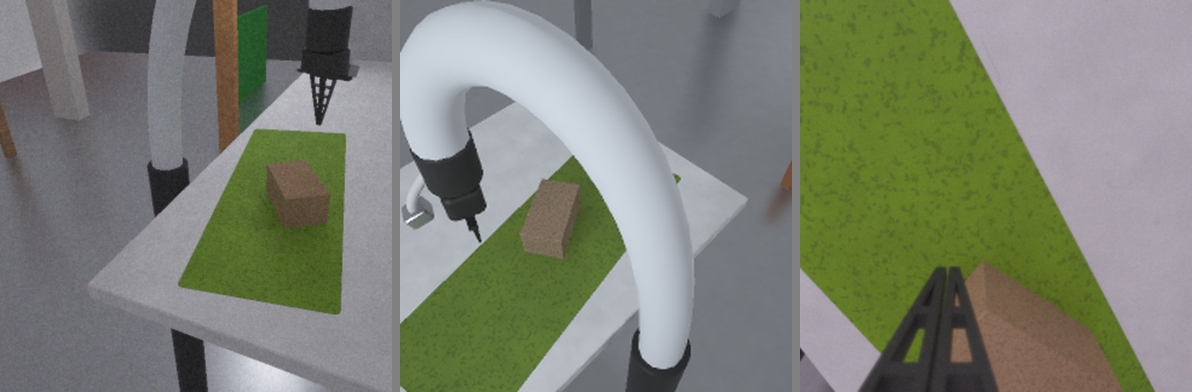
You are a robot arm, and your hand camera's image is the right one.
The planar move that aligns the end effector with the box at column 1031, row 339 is 5.1 centimeters right and 8.8 centimeters down.
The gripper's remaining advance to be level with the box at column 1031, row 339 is 4.4 centimeters.
